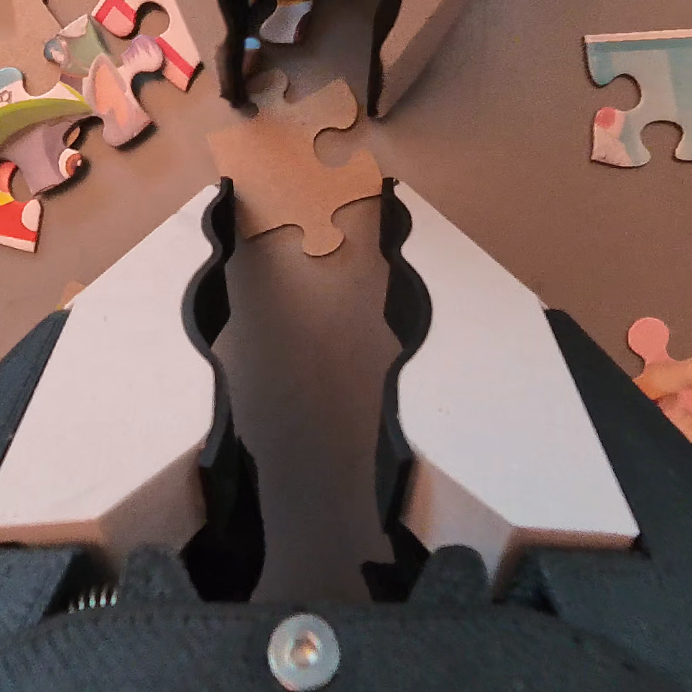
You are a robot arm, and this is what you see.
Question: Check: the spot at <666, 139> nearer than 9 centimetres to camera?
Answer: no

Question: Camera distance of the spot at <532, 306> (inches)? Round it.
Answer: Estimated at 4 inches.

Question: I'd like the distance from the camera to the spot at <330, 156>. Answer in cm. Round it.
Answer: That's 15 centimetres.

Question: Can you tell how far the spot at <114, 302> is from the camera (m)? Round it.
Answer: 0.09 metres from the camera.

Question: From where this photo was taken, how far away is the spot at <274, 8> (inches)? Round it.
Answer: It's roughly 6 inches from the lens.

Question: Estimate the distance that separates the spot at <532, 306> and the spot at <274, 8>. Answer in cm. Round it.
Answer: Looks like 11 centimetres.

